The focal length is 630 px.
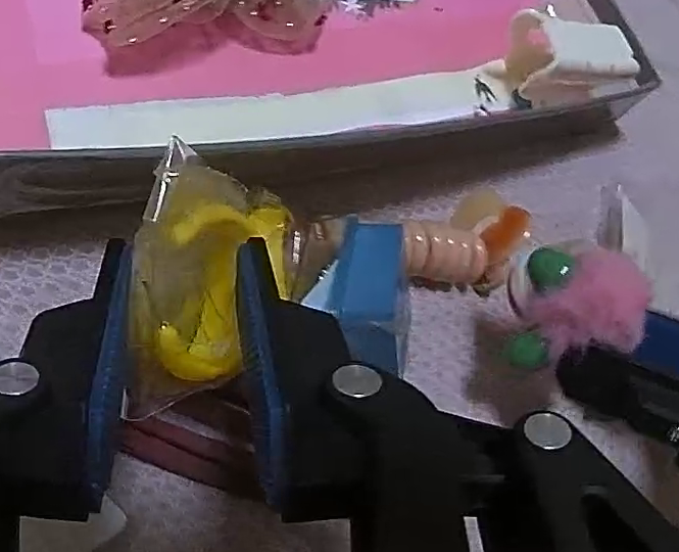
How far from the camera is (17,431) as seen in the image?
71 millimetres

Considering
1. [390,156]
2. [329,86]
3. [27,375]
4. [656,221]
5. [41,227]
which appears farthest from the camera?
[656,221]

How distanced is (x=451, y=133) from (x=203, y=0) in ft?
0.277

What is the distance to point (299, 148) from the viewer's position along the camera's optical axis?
0.150 meters

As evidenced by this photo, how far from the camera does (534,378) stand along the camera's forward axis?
21.8 centimetres

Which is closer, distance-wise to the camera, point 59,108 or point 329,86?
point 59,108

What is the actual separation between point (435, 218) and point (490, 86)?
75 mm

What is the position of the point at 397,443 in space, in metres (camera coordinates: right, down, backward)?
(0.008, 0.021, -0.076)

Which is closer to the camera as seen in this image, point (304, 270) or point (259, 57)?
point (304, 270)

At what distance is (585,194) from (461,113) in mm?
75

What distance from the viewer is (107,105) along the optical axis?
0.163m

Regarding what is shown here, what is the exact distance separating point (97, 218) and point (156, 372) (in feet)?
0.167

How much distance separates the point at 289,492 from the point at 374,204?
0.460 feet

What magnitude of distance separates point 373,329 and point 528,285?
0.176 feet

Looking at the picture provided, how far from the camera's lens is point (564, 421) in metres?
0.083

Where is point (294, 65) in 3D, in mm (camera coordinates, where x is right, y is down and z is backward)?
(-14, -70, -202)

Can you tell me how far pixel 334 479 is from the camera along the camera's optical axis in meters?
0.073

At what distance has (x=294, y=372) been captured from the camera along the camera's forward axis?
0.287ft

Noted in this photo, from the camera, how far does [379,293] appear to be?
5.95 inches

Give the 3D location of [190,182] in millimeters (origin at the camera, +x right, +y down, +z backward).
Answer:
(-30, -18, -122)

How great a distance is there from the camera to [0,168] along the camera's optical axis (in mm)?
110

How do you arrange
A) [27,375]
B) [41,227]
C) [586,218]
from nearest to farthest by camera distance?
1. [27,375]
2. [41,227]
3. [586,218]
